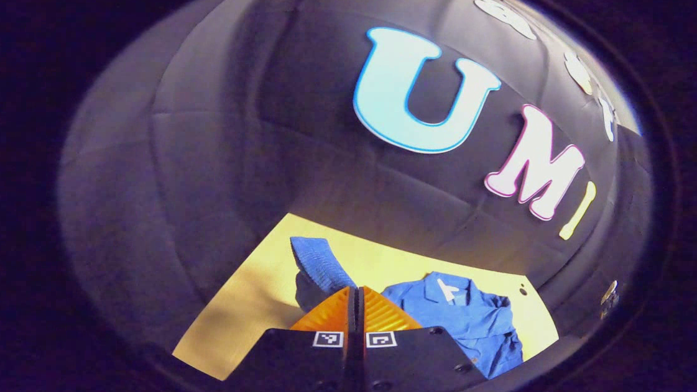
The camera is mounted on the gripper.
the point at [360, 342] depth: 6.6 cm
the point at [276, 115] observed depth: 39.4 cm
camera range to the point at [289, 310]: 35.5 cm
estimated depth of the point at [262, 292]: 37.5 cm
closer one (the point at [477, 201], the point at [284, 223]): the point at [477, 201]
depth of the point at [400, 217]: 51.1 cm
